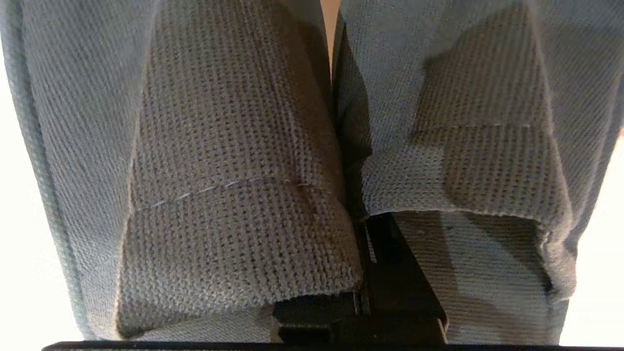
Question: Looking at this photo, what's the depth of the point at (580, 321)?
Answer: I'd say 26.4 cm.

